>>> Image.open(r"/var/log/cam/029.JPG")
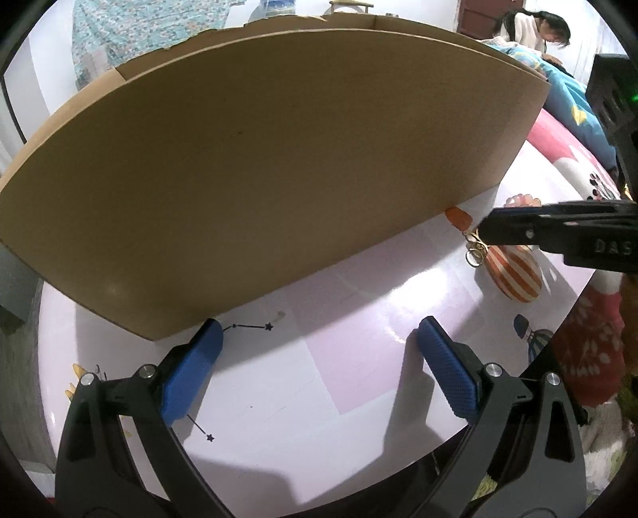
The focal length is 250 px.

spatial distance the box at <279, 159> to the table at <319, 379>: 9.4 cm
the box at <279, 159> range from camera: 6.0 cm
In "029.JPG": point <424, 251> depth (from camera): 14.0 cm
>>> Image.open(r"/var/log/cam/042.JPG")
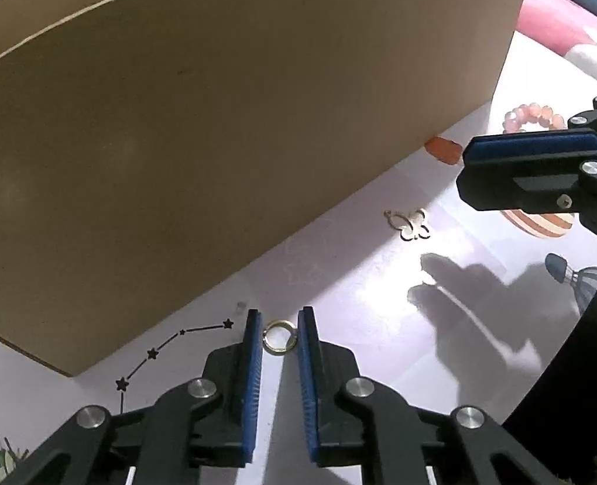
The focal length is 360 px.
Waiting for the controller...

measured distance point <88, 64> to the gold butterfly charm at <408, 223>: 13.9 cm
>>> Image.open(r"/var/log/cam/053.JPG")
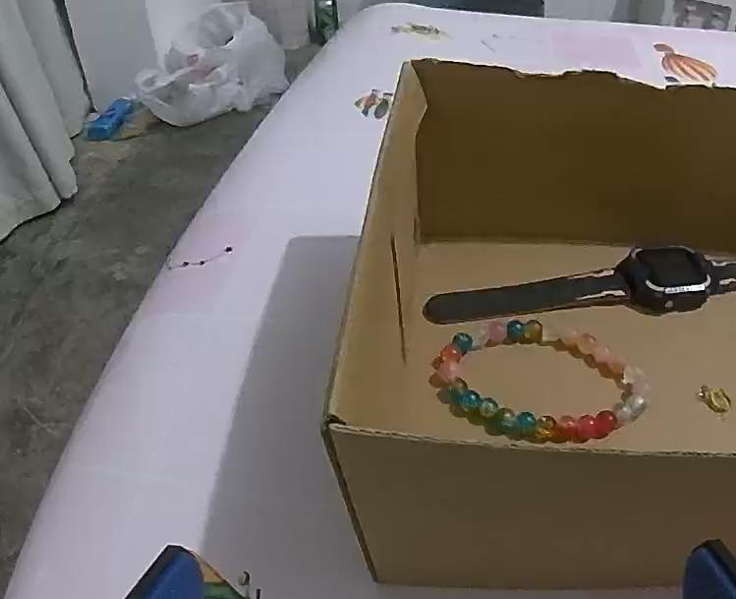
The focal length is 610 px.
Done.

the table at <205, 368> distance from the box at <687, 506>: 23.8 cm
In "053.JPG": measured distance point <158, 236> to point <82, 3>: 88.4 cm
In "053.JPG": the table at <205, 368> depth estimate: 30.5 cm
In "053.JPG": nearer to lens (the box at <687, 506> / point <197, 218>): The box at <687, 506>
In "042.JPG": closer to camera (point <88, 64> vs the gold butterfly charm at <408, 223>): Point <88, 64>
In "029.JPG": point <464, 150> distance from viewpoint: 10.0 cm
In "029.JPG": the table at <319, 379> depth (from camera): 10.4 cm
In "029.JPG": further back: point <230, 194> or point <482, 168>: Point <482, 168>
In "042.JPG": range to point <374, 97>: 12.1 cm
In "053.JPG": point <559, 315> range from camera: 30.6 cm
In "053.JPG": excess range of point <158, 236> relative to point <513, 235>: 87.6 cm
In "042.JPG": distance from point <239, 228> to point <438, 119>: 12.4 cm
